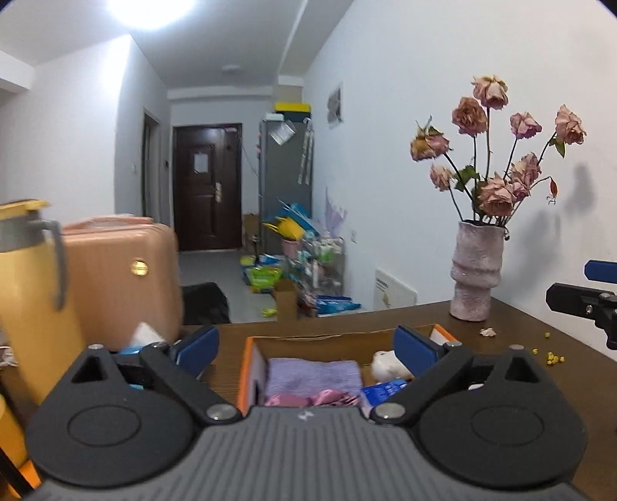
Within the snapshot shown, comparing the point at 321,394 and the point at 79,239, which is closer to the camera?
the point at 321,394

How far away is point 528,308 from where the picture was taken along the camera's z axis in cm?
63.8

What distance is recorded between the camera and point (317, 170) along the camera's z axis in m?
2.800

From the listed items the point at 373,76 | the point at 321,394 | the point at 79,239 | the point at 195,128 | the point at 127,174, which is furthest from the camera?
the point at 195,128

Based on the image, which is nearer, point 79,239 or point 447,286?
point 79,239

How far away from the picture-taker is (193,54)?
2.586 m

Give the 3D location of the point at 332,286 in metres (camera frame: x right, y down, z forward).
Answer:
(0.191, 0.223, 2.248)

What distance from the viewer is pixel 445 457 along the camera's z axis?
1.61 inches

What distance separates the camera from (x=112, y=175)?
2.098 metres

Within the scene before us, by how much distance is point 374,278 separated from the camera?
1695 mm

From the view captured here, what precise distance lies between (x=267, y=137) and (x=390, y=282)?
6.947ft

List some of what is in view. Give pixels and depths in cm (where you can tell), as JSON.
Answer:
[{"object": "cardboard box", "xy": [251, 366], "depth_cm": 36.8}, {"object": "counter", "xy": [513, 328], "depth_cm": 56.3}, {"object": "pink suitcase", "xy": [123, 278], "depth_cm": 41.7}, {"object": "small blue packet", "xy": [380, 387], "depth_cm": 37.2}, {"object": "yellow thermos jug", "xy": [27, 293]}, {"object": "folded lilac towel", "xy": [312, 372], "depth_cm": 40.6}]

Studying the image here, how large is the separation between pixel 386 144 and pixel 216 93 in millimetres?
3605

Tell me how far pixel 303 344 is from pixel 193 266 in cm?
368.3

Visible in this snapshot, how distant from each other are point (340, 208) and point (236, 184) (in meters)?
2.793

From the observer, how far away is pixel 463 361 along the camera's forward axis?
0.078 meters

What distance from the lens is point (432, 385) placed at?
0.223 ft

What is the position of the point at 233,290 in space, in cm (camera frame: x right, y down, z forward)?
(-78.3, 34.3, 294.4)
